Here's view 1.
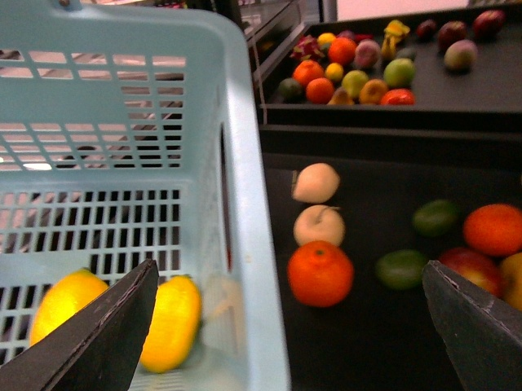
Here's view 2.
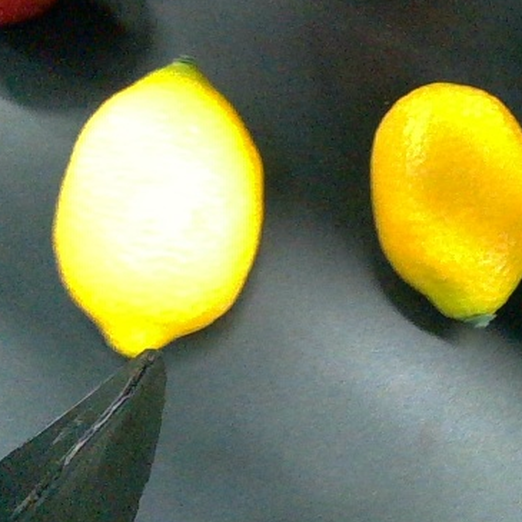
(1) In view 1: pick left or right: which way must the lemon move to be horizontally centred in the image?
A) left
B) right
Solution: B)
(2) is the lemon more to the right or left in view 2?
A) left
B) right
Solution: A)
